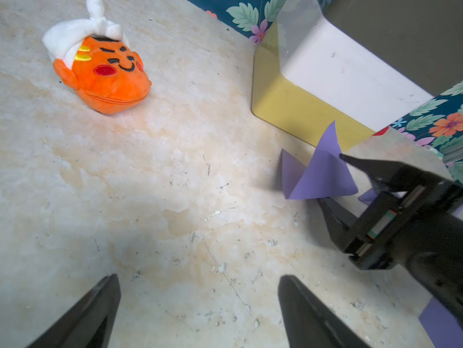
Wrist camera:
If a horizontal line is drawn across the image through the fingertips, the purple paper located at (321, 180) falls above it.
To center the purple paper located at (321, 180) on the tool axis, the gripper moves 0.153 m right and 0.033 m down.
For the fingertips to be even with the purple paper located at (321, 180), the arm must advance 0.161 m.
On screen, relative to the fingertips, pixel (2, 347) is lower.
